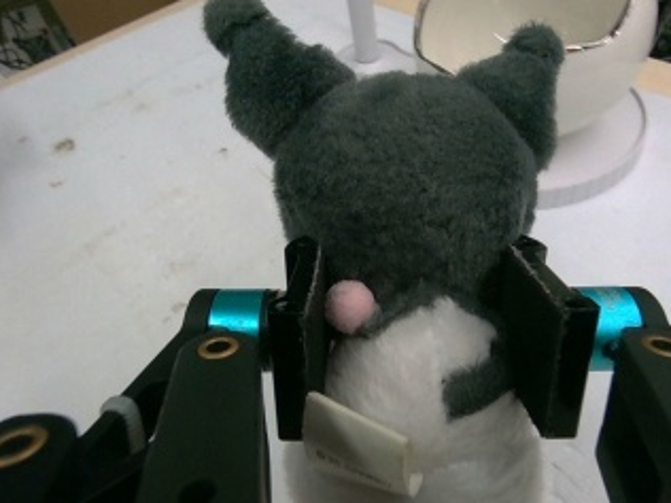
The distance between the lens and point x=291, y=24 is 49.6 cm.
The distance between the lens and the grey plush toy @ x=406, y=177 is 7.3 cm.
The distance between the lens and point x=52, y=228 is 33.9 cm.
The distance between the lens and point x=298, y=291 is 7.4 cm.
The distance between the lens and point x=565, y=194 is 26.2 cm.
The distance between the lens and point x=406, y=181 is 7.3 cm.
